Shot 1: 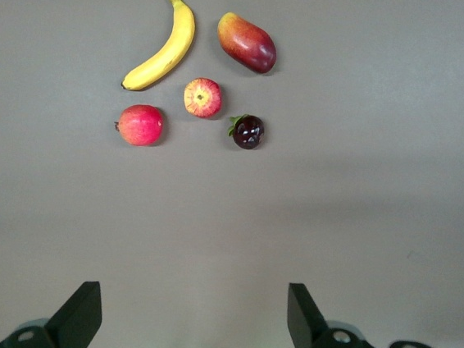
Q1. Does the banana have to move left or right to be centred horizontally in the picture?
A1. right

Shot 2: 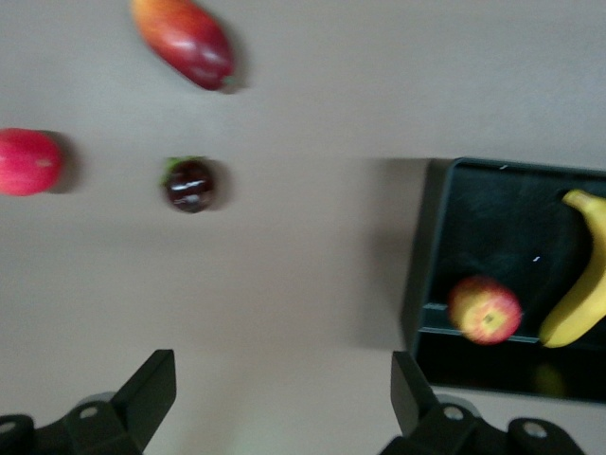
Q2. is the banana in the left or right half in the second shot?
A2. right

